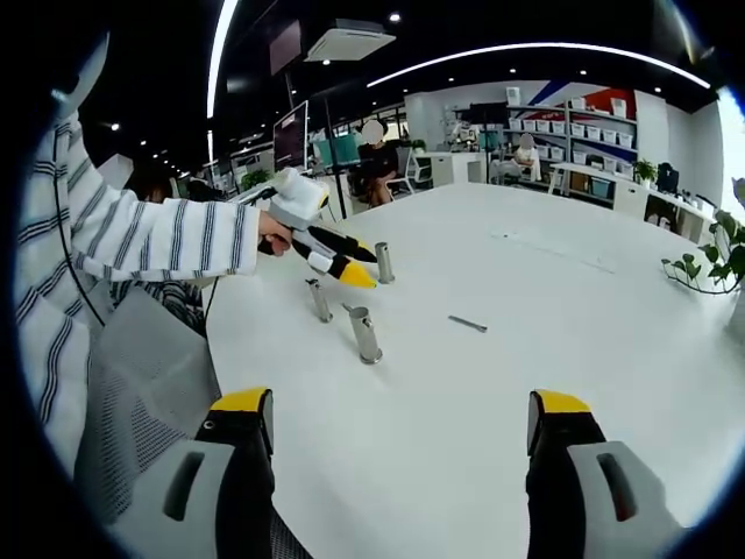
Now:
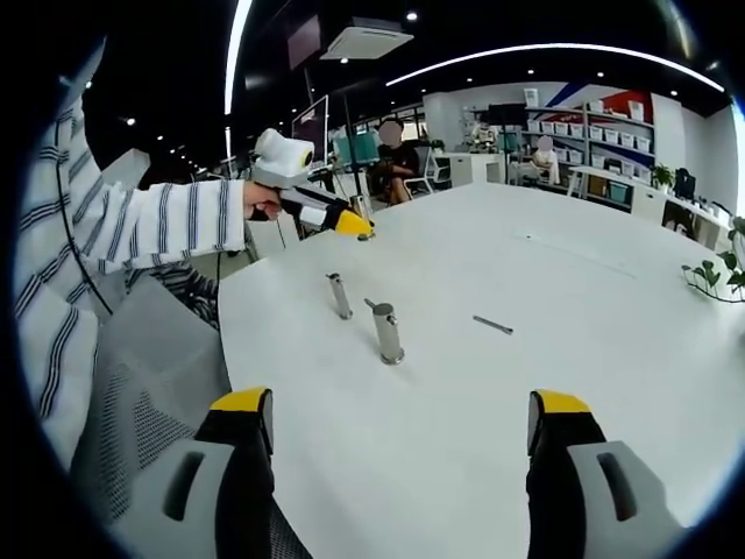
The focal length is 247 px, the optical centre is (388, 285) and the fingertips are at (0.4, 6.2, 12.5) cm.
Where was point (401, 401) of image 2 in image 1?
[380, 400]
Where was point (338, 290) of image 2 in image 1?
[317, 295]
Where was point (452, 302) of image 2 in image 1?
[429, 302]
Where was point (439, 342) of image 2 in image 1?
[416, 343]
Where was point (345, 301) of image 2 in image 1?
[324, 304]
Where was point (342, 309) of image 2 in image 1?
[322, 312]
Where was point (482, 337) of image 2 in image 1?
[458, 337]
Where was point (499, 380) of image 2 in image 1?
[476, 378]
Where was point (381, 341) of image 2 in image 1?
[359, 343]
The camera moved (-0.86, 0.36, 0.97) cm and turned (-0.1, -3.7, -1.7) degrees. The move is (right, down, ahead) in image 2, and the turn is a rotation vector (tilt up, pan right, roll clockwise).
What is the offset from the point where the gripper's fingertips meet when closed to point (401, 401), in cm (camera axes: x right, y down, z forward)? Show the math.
Match in image 1: (380, 400)
Lens distortion: small
Corrected for the turn = (380, 400) rotated by (0.1, 3.7, 1.7) degrees = (393, 399)
Shift in x = 393 - 401 = -8 px, too small to triangulate
Estimated depth ~ 20.9 cm
Right of the camera ~ 1.1 cm
Down from the camera ~ 10.6 cm
Offset = (right, down, depth) - fingertips = (1.1, 10.6, 20.9) - (0.4, 6.2, 12.5) = (0.7, 4.4, 8.4) cm
Between the fingers? no
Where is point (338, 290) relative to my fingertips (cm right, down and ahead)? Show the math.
Match in image 1: (317, 295)
Lens distortion: small
Corrected for the turn = (317, 295) rotated by (0.1, 3.7, 1.7) degrees = (334, 293)
Shift in x = 334 - 338 = -4 px, too small to triangulate
Estimated depth ~ 30.5 cm
Right of the camera ~ -6.4 cm
Down from the camera ~ 0.7 cm
Offset = (right, down, depth) - fingertips = (-6.4, 0.7, 30.5) - (0.4, 6.2, 12.5) = (-6.8, -5.5, 18.0) cm
Between the fingers? no
